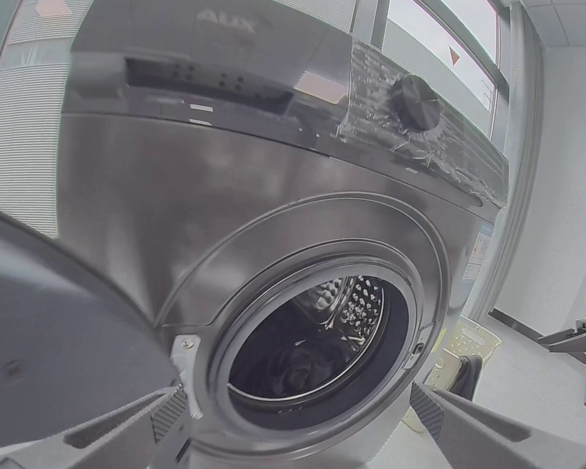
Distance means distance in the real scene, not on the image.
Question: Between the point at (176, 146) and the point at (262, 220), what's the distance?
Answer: 8.8 centimetres.

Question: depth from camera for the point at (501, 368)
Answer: 105.6 centimetres.

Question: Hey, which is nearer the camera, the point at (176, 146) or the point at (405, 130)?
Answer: The point at (176, 146).

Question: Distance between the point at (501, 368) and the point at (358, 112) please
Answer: 177.0 centimetres.

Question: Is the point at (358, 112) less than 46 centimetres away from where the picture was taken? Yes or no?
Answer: Yes.

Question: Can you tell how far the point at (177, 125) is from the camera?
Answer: 15.5 centimetres.

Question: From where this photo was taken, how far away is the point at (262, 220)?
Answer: 20.1 centimetres.

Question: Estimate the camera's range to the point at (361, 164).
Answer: 21.9 centimetres.

